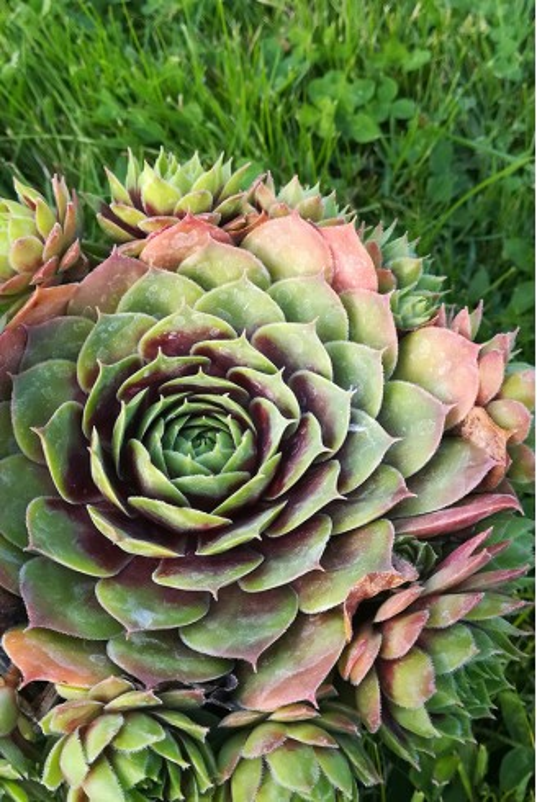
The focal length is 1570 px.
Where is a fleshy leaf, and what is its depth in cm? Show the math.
Position in the image: (164, 658)
Endpoints: (108, 648), (226, 671)
Span in pixels = √((226 − 108)² + (671 − 648)²) = 120 px
True span ≈ 2.9 cm
Depth = focal length × true span ÷ span in pixels = 1570 × 2.9 ÷ 120 = 37.9 cm
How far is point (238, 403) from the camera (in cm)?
39.8
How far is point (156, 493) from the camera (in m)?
0.384
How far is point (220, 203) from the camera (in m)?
0.436
